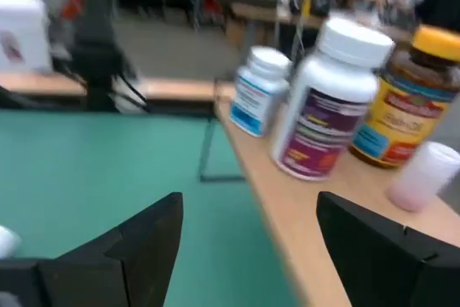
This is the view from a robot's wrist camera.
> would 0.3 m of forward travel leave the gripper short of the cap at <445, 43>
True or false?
false
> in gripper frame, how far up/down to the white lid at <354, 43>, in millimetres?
The gripper should go 61 mm up.
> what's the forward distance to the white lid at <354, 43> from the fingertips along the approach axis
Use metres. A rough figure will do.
Close to 0.11 m.
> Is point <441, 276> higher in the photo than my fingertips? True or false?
False.
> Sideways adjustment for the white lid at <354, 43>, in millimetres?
My estimate is 82 mm right.
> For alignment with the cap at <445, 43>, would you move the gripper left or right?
Right, as far as I can tell.
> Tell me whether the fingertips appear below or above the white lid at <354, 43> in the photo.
In the photo, the fingertips are below the white lid at <354, 43>.
